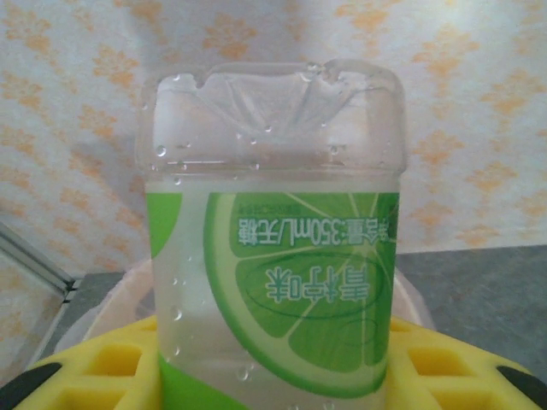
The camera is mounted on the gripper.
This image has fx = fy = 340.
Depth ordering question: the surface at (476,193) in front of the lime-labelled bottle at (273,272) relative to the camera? No.
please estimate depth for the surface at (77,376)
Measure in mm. 58
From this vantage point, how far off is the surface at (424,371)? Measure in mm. 68
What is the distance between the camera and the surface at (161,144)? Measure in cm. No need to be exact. 7
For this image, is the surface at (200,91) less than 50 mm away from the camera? No.
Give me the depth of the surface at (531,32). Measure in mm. 316
